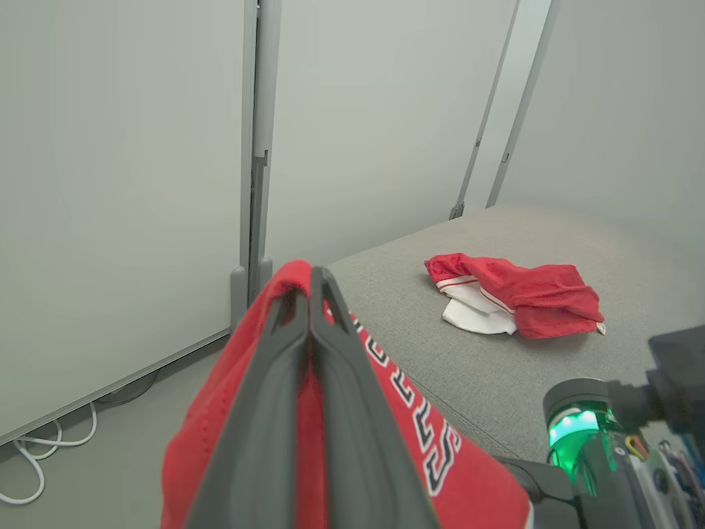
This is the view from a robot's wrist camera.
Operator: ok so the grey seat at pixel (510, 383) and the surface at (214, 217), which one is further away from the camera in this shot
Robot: That's the surface at (214, 217).
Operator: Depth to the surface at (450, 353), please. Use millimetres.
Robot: About 464 millimetres from the camera.
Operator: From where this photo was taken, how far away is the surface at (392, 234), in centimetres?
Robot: It's roughly 127 centimetres from the lens.
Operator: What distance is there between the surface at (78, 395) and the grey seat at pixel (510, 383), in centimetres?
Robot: Just about 70 centimetres.
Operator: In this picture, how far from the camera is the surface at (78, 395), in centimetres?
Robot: Somewhere near 60 centimetres.
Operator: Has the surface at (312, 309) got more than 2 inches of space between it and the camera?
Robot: Yep
